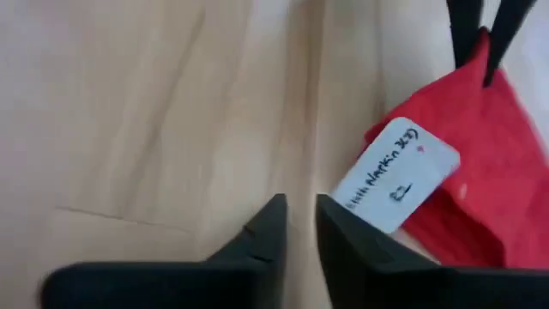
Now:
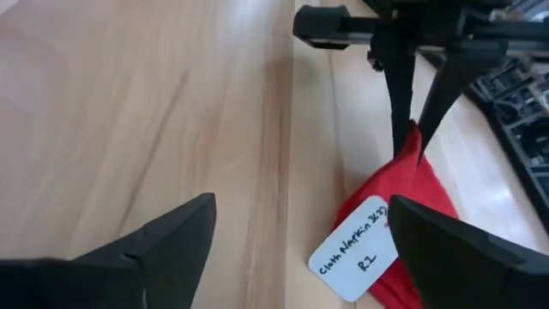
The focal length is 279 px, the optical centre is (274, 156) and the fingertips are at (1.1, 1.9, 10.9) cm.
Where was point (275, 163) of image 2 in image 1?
[302, 98]
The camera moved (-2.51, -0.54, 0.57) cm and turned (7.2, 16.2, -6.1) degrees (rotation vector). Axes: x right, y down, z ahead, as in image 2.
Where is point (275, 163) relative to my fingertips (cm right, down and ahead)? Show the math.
Same point in image 1: (302, 98)
Lens distortion: small
Corrected for the turn = (302, 98) rotated by (-7.2, -16.2, 6.1) degrees = (227, 133)
Parallax in x = 227 − 275 = -48 px
Pixels from centre = 227 − 274 = -47 px
Depth = (focal length × move right − pixels from centre × move ahead) ÷ parallax = (279 × (-2.51) − (-47) × 0.57) ÷ (-48) = (-700.29 − (-26.79)) ÷ (-48) = -673.5 ÷ (-48) = 14.0 cm
Right of the camera = (x − centre x) × depth ÷ focal length = (275 − 274) × 14.0 ÷ 279 = 0.1 cm
Down from the camera = (y − centre y) × depth ÷ focal length = (163 − 156) × 14.0 ÷ 279 = 0.4 cm
Offset = (right, down, depth) − fingertips = (0.1, 0.4, 14.0) − (1.1, 1.9, 10.9) = (-1.0, -1.5, 3.1) cm
Between the fingers? no
